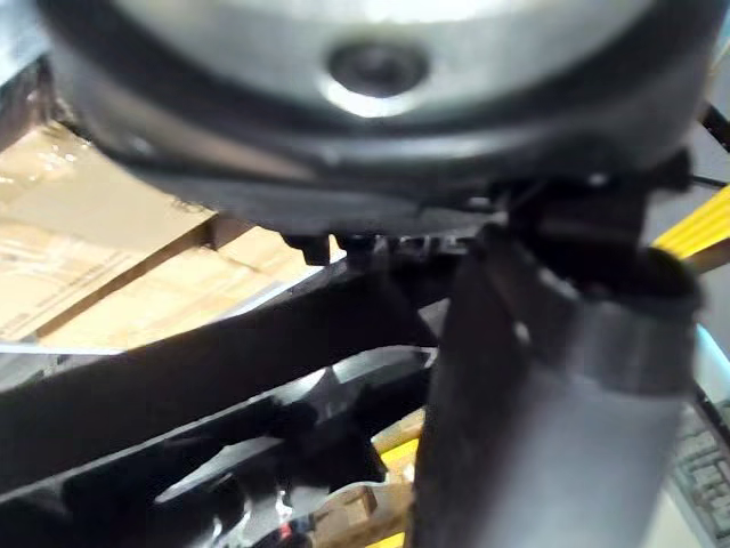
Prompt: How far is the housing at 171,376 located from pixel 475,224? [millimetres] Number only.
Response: 125

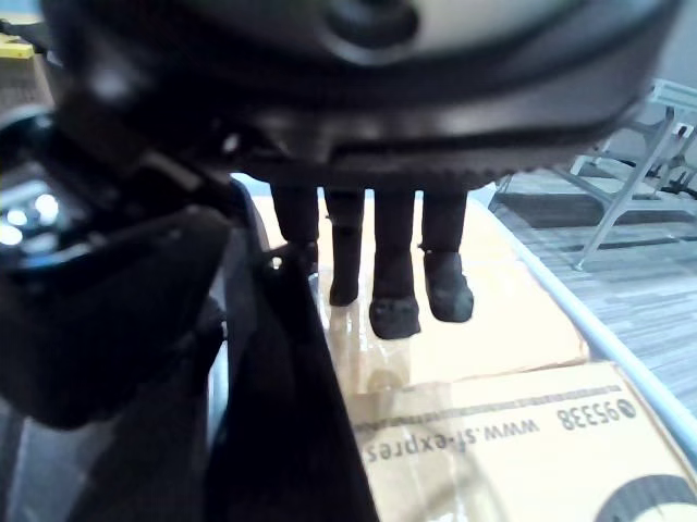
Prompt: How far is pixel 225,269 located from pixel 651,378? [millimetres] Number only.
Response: 221

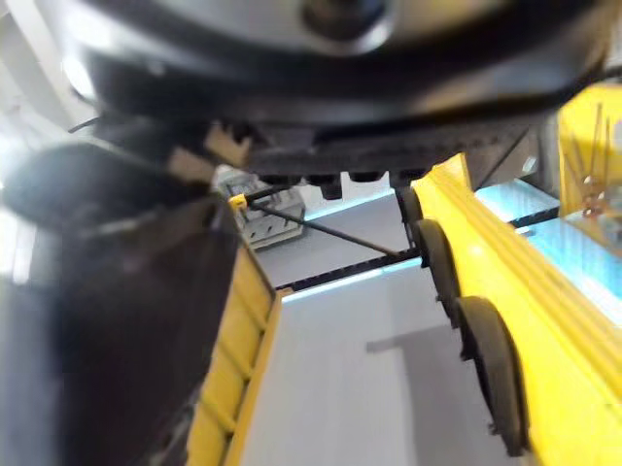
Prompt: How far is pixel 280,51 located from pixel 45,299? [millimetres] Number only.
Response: 51

